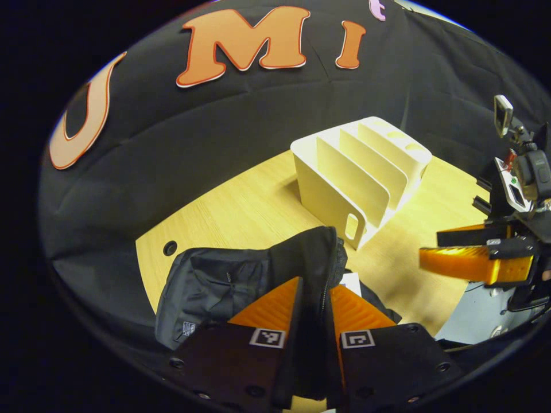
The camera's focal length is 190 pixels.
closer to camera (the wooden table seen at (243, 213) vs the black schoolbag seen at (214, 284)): The black schoolbag.
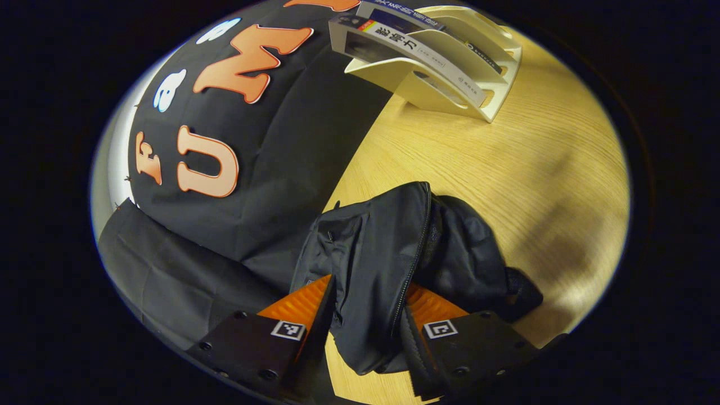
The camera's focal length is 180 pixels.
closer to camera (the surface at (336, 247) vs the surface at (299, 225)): The surface at (336, 247).
